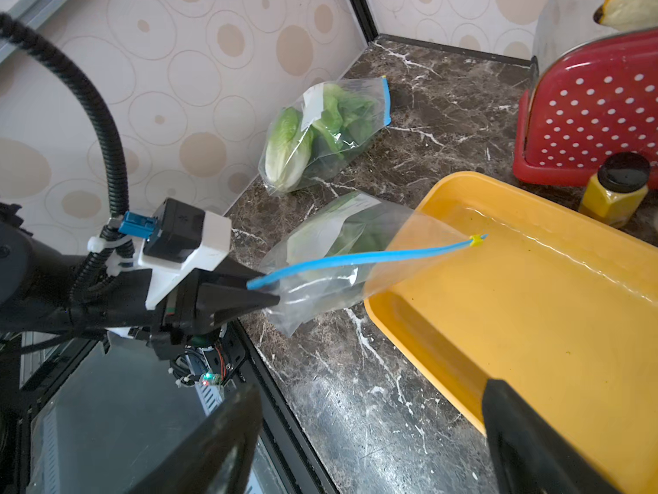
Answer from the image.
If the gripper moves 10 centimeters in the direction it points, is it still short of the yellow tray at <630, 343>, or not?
yes
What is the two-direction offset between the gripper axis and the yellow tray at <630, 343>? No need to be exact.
right: 29 centimeters and down: 17 centimeters
